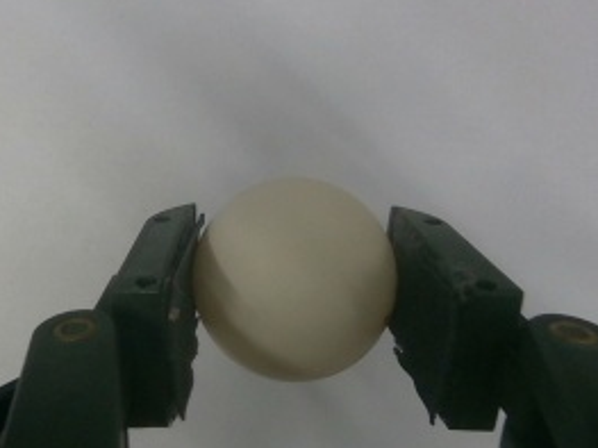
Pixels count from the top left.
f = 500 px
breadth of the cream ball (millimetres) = 36
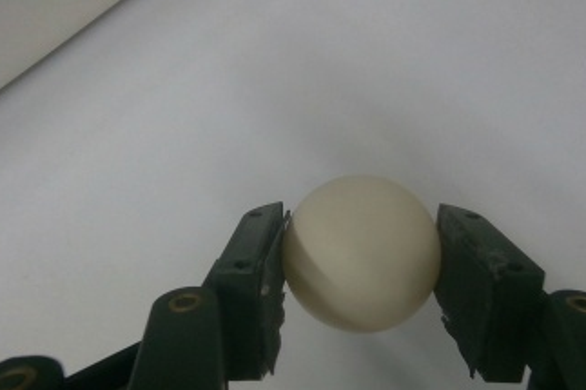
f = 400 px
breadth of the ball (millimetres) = 37
